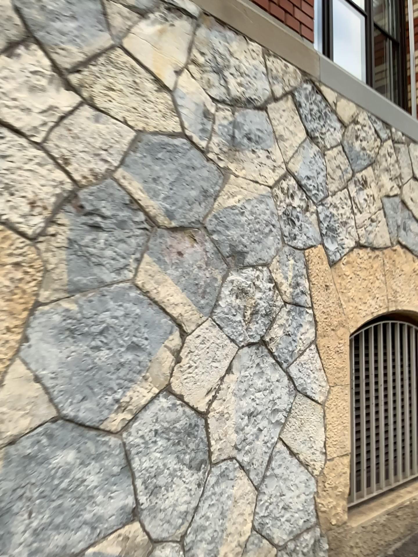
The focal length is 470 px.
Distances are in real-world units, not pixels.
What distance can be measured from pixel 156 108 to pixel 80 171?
16.8 inches

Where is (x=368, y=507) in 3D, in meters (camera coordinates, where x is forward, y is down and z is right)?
(2.58, 1.30, 0.89)

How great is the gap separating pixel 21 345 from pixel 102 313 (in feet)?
0.91

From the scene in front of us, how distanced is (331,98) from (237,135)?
2.74ft

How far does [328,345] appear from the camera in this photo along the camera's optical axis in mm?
2408

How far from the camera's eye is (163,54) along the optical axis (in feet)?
5.78

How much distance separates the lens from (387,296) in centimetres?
279

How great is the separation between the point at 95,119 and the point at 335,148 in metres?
1.49

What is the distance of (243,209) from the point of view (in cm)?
202

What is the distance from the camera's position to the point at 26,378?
133cm

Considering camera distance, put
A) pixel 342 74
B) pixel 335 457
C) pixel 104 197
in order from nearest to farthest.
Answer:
pixel 104 197 < pixel 335 457 < pixel 342 74

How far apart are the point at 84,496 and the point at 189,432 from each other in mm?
436

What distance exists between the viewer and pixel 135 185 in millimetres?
1638

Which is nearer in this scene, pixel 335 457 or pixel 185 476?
pixel 185 476

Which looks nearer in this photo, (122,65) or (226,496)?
(122,65)

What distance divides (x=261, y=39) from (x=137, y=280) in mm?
1321

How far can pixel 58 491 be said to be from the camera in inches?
54.4

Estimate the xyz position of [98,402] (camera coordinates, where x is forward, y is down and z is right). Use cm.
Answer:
(149, 42, -35)

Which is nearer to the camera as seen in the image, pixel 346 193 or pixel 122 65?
pixel 122 65

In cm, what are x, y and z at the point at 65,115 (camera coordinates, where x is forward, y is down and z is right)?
(147, -50, -45)

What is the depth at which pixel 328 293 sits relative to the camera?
2439 millimetres

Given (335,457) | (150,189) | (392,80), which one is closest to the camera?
(150,189)

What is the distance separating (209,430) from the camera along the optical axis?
5.90 ft
